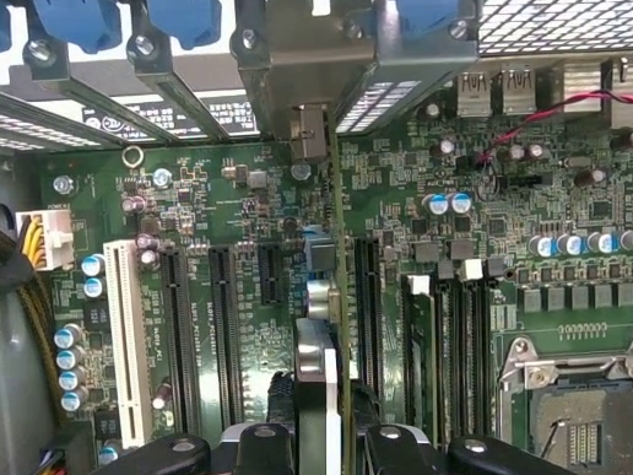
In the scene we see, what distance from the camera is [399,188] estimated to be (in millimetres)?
208

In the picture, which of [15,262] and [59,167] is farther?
[59,167]

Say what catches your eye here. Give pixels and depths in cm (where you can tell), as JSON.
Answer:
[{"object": "green motherboard", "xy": [247, 192], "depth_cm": 20.3}, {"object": "gpu", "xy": [315, 374]}, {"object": "small round capacitors", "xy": [463, 203], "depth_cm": 20.2}]

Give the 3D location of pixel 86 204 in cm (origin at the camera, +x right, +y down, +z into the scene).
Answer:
(-9.7, -1.4, 19.9)

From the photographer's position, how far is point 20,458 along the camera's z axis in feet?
0.594

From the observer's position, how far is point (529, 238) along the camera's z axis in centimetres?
21.3

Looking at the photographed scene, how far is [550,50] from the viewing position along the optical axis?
0.558ft

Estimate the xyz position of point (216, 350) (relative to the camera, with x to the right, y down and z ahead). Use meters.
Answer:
(-0.043, 0.049, 0.207)

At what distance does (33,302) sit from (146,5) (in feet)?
0.494

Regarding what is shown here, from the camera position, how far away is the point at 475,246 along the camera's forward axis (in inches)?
8.32

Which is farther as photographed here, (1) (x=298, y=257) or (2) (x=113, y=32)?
(1) (x=298, y=257)

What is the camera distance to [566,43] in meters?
0.162

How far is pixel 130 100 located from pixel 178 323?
0.112m

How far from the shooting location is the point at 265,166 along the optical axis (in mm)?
203

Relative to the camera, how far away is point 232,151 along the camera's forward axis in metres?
0.202

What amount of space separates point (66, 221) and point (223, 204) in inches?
2.54

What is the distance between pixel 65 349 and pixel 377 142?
15.8cm

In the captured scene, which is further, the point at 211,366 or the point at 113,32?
the point at 211,366
